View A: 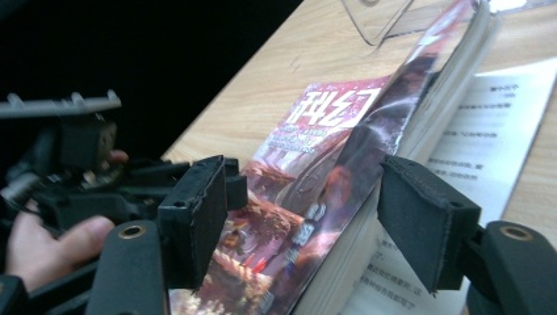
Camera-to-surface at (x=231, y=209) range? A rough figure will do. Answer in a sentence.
Seen from the camera, the surface at (x=231, y=209) lies at a depth of 202 millimeters.
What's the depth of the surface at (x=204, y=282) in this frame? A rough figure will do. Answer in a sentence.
The depth of the surface at (x=204, y=282) is 191 millimeters.
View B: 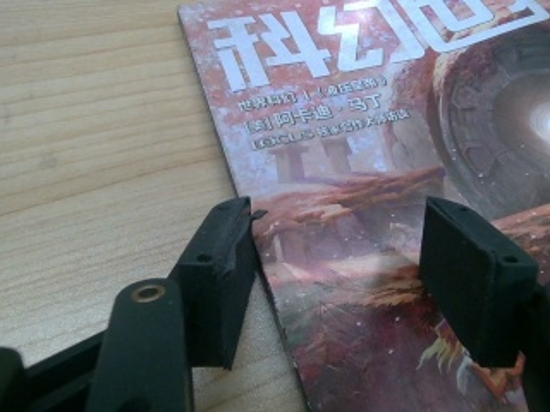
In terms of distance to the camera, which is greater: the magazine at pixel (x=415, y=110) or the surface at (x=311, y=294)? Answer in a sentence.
Between the surface at (x=311, y=294) and the magazine at pixel (x=415, y=110), the one that lies farther from the camera is the magazine at pixel (x=415, y=110).
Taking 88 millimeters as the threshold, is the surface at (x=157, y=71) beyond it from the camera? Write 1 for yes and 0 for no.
1
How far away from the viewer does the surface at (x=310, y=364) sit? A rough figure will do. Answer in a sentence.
Relative to the camera, the surface at (x=310, y=364) sits at a depth of 99 millimeters.
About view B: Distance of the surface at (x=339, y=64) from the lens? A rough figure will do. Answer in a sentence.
Relative to the camera, the surface at (x=339, y=64) sits at a depth of 152 millimeters.
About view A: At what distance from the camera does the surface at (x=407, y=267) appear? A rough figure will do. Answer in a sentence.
The image puts the surface at (x=407, y=267) at a depth of 124 millimeters.
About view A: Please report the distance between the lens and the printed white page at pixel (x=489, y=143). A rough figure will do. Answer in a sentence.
Looking through the camera, the printed white page at pixel (x=489, y=143) is about 143 millimeters away.
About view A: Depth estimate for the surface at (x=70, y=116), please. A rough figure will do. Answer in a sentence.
Relative to the camera, the surface at (x=70, y=116) sits at a depth of 190 millimeters.
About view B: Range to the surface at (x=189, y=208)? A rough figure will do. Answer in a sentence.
In camera coordinates, the surface at (x=189, y=208) has a depth of 125 millimeters.
